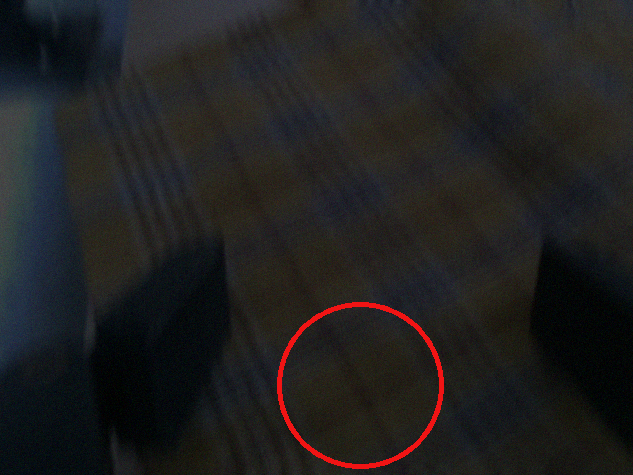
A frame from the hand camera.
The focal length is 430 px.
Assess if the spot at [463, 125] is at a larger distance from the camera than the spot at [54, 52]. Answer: Nope.
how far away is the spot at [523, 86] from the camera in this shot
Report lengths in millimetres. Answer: 123 mm.
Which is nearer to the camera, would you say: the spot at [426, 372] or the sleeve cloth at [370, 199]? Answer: The spot at [426, 372].
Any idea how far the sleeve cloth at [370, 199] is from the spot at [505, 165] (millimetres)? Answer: 42 mm.
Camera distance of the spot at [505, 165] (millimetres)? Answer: 125 mm.
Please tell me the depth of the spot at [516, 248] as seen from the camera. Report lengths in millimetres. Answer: 112 mm.
